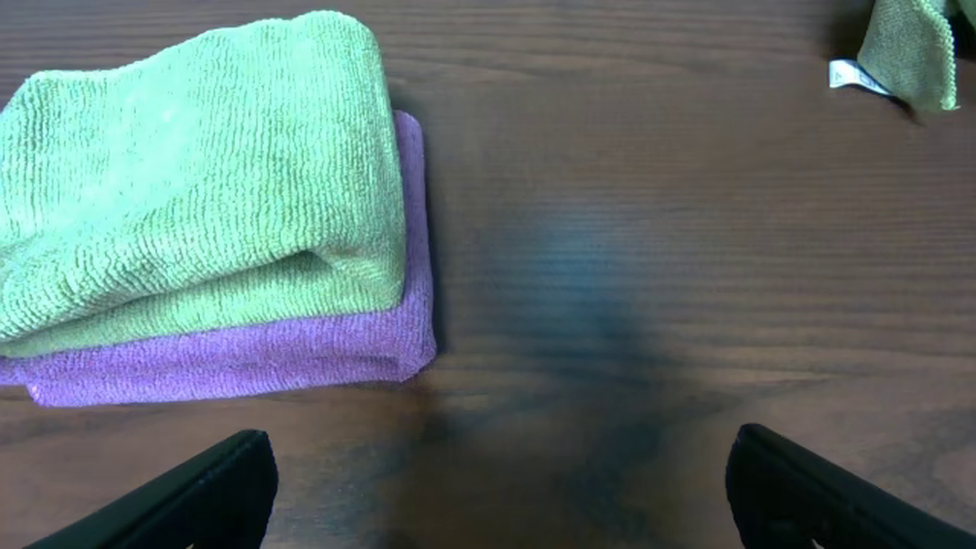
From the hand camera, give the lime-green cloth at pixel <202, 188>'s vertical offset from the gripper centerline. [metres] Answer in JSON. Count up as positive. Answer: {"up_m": 0.035}
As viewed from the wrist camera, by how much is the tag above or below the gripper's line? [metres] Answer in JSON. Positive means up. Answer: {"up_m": 0.052}
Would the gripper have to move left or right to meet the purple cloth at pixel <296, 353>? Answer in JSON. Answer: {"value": "left"}
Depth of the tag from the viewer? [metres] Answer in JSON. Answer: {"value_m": 0.273}
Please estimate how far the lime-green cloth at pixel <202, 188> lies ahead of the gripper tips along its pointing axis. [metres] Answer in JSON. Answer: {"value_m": 0.059}
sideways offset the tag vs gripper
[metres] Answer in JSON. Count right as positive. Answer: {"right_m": 0.200}
